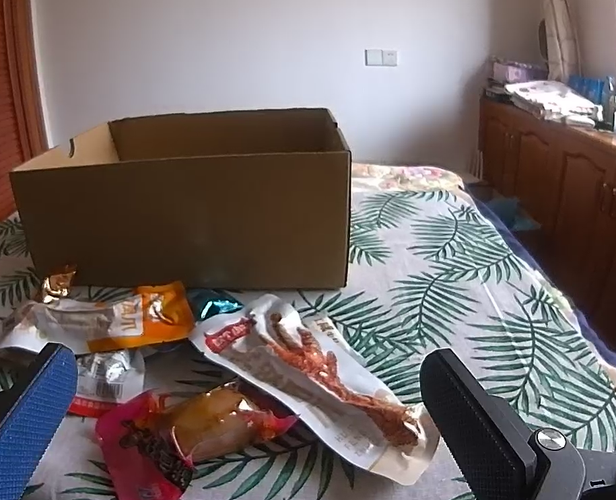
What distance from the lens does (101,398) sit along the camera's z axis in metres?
0.228

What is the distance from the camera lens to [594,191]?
123.6 cm

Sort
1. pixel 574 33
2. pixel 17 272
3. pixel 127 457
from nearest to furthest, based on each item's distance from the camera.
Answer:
pixel 127 457, pixel 17 272, pixel 574 33

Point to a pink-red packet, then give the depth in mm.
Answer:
[180,439], 185 mm

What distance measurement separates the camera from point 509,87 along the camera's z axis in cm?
169.2

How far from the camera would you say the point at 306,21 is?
74.61 inches

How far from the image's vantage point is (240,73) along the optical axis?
6.574ft

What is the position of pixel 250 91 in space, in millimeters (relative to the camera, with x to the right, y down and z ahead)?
(-287, -831, 2054)

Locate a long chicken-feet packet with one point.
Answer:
(314, 378)

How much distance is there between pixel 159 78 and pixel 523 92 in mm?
1841

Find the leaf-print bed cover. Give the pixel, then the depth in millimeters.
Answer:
[462,314], 327 millimeters

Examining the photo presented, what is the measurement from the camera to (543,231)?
162.5cm

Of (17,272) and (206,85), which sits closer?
(17,272)

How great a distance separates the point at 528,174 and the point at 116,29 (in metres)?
2.219

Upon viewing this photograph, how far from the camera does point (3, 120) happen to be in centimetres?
101.1

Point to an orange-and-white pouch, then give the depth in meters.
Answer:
(119, 317), 0.262 meters

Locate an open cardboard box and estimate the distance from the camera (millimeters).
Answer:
(186, 213), 322 millimeters

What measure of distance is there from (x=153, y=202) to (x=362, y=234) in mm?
237

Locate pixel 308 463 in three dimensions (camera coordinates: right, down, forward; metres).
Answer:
(0.003, 0.117, 0.206)

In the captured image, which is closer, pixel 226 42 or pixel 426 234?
pixel 426 234

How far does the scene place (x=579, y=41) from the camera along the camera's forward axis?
1.531 meters

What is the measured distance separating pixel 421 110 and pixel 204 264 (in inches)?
81.62
